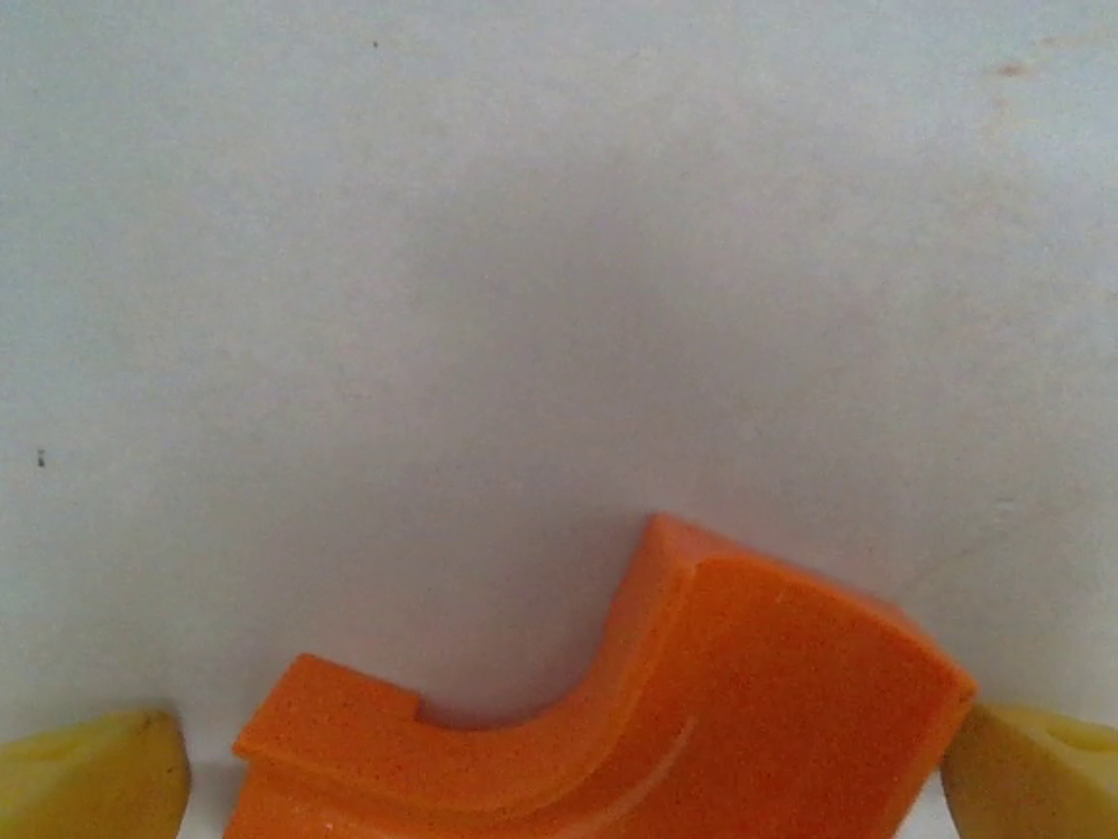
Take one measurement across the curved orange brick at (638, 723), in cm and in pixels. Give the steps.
True span ≈ 7.2 cm
Opposite edges: (248, 723), (960, 723)
Apparent span = 960 − 248 = 712 px
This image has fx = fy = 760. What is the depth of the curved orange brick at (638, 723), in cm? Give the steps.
Depth = focal length × true span ÷ apparent span = 760 × 7.2 ÷ 712 = 7.7 cm
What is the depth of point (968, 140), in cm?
7.6
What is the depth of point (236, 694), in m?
0.091
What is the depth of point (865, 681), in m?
0.073
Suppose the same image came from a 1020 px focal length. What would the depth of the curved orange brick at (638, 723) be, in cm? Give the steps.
Depth = focal length × true span ÷ apparent span = 1020 × 7.2 ÷ 712 = 10.3 cm
